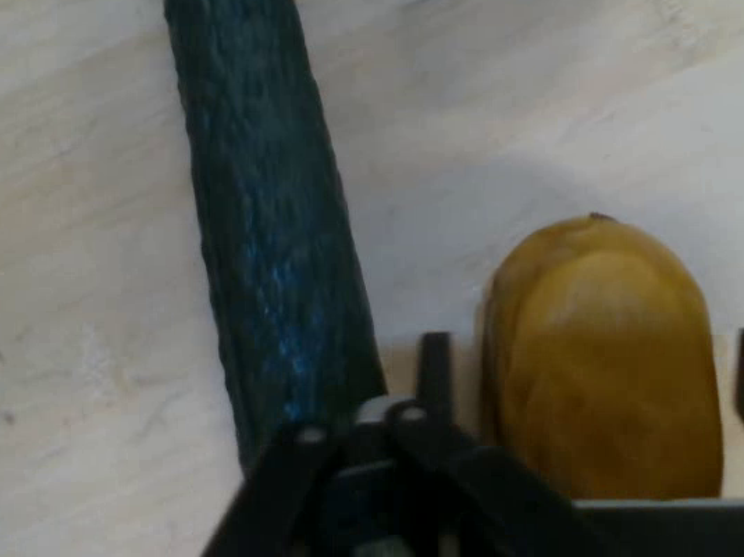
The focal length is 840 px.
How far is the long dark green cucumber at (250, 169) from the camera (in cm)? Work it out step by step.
Actual span ≈ 3.5 cm
Endpoints: (194, 180), (333, 154)
Span in the image = sqrt((333 - 194)^2 + (180 - 154)^2) = 141 px
Depth = focal length * actual span / span in the image = 840 * 3.5 / 141 = 20.9 cm
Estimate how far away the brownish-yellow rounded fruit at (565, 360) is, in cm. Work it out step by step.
Actual span ≈ 4.9 cm
Endpoints: (485, 365), (711, 352)
Span in the image = sqrt((711 - 485)^2 + (365 - 352)^2) = 226 px
Depth = focal length * actual span / span in the image = 840 * 4.9 / 226 = 18.2 cm
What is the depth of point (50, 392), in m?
0.243
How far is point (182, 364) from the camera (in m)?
0.241
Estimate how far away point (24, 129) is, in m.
0.252
